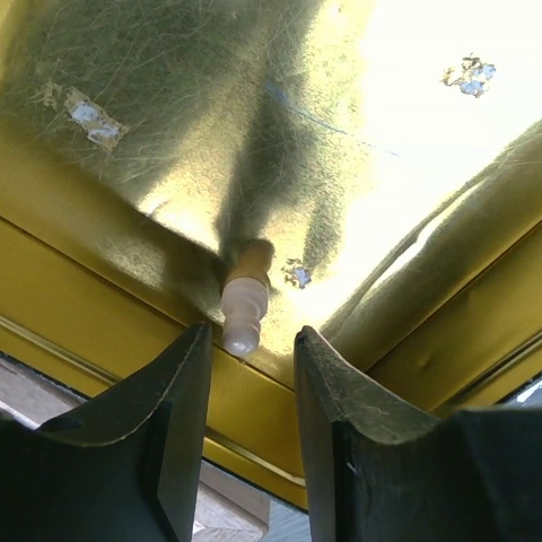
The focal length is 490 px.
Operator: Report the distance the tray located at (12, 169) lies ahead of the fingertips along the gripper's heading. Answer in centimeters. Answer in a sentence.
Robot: It's 4.2 cm.
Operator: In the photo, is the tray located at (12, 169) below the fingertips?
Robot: No.
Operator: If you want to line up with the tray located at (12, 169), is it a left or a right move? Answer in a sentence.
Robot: That's left.
